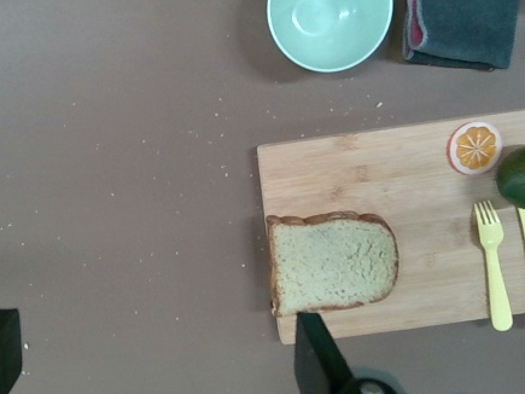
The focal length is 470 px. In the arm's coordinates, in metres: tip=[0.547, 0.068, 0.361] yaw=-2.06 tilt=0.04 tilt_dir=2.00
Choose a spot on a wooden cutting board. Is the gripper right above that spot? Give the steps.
Wooden cutting board: at (392, 174)
Spot straight below the gripper: (188, 159)
Offset right in the image ≈ 0.226 m
Offset up in the image ≈ -0.017 m
Image right, in the arm's axes = (cos(yaw), sin(yaw)) = (cos(-2.06), sin(-2.06)) = (-0.470, -0.883)
Image up, in the arm's axes = (-sin(yaw), cos(yaw)) = (0.883, -0.470)
Move = offset right * image right + offset up * image up = 0.226 * (-0.470, -0.883) + (-0.017) * (0.883, -0.470) = (-0.121, -0.192) m
New position = tip + move = (0.547, 0.068) + (-0.121, -0.192) = (0.426, -0.124) m
Length of the move = sqrt((-0.121)^2 + (-0.192)^2) = 0.227 m
Lined up (within 0.02 m)? 0.227 >= 0.02, so no
